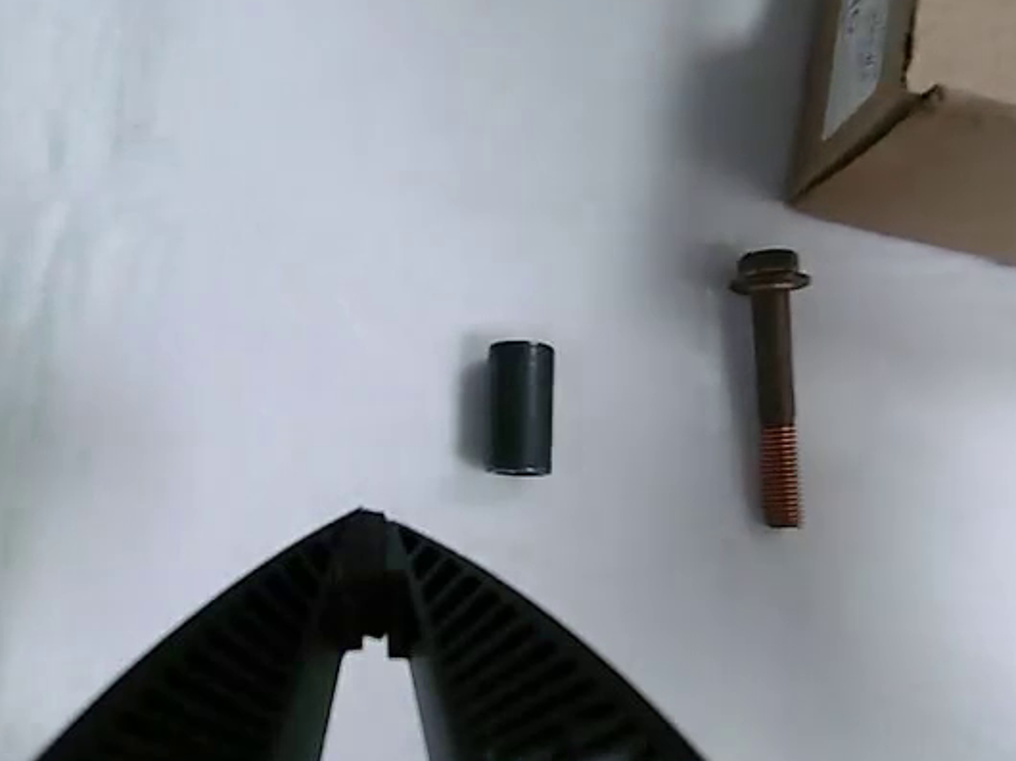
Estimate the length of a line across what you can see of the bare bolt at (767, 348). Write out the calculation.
Physical span ≈ 7.3 cm
Endpoints: (761, 514), (771, 249)
Span in the image = √((771 − 761)² + (514 − 249)²) = 265 px
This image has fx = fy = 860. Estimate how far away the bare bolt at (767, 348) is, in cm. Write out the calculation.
Distance from the camera = focal length × physical span ÷ span in the image = 860 × 7.3 ÷ 265 = 23.7 cm
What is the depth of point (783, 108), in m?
0.263
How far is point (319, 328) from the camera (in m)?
0.245
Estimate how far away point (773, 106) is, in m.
0.264
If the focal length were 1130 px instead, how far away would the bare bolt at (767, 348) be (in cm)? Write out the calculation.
Distance from the camera = focal length × physical span ÷ span in the image = 1130 × 7.3 ÷ 265 = 31.1 cm
